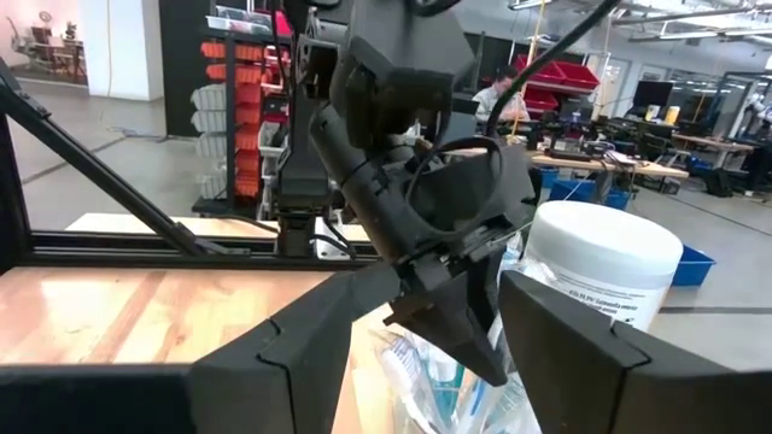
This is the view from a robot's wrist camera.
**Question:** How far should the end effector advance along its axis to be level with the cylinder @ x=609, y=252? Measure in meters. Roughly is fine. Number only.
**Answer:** 0.14

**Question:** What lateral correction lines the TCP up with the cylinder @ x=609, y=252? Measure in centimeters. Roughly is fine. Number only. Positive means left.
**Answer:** -14

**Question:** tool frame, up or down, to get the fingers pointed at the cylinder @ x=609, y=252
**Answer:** down

